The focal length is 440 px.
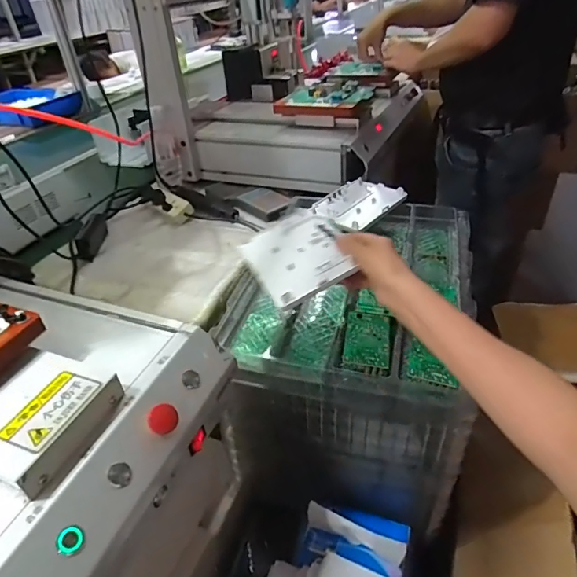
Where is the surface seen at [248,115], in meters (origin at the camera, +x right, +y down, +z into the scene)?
(-0.105, -0.457, 1.157)

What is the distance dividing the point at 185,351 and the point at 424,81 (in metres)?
1.528

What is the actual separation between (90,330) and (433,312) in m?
0.383

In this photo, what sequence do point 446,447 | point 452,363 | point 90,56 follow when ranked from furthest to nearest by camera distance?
point 90,56
point 446,447
point 452,363

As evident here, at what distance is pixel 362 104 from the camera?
1056 mm

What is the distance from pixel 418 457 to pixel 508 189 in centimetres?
73.9

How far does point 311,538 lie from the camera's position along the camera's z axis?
677 millimetres

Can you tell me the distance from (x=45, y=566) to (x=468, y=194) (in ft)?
3.469

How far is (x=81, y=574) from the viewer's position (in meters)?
0.348

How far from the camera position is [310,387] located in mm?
582

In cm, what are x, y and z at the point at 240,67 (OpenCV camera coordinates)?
(-13.0, -60.6, 120.2)

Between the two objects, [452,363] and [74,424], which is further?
[452,363]

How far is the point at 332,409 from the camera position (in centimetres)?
60.6

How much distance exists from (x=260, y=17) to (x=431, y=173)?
2.188 feet

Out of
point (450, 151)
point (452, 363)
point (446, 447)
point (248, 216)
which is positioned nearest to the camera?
point (452, 363)

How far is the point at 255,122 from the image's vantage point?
1147 mm

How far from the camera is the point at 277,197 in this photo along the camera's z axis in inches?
41.05

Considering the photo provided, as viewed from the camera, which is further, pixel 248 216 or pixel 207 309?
pixel 248 216

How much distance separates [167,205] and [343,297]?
51.6cm

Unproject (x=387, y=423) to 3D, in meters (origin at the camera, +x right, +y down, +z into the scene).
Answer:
(0.134, 0.182, 0.591)

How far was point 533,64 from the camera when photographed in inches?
37.19

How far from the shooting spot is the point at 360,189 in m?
0.923
